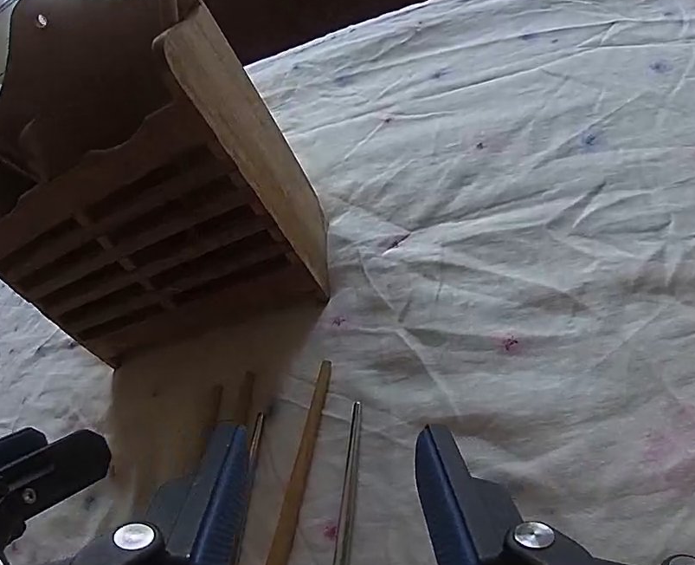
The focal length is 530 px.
- The surface at (109, 475) nearer to the lens than the metal chopstick at (348, 483)?
A) Yes
B) No
- B) No
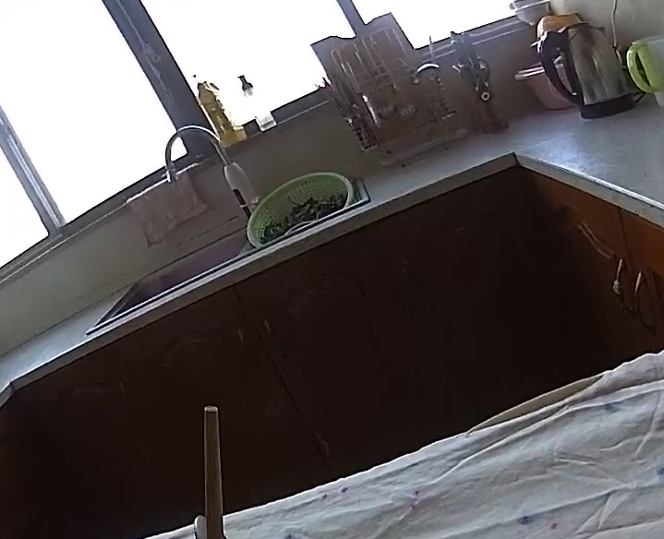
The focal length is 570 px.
- The electric kettle at (586, 67) nearer to the lens than the surface at (131, 396)?
A) No
B) Yes
- B) Yes
